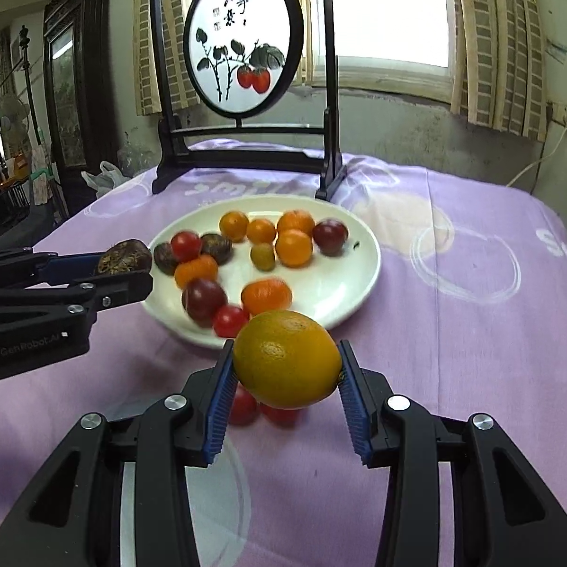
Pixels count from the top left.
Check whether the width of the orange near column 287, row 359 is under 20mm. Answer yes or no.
no
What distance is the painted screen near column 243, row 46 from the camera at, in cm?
roughly 35.8cm
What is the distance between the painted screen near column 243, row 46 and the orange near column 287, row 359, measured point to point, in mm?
roughly 476mm
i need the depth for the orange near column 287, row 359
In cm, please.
roughly 9.6cm
